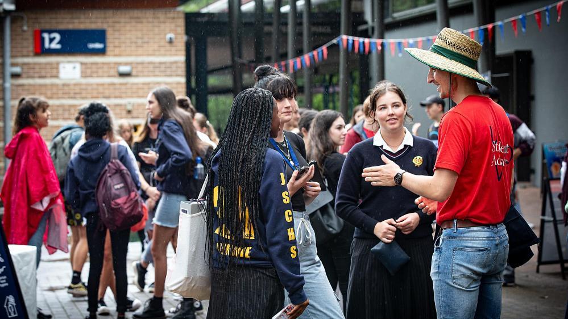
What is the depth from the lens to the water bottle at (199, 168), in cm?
670.7
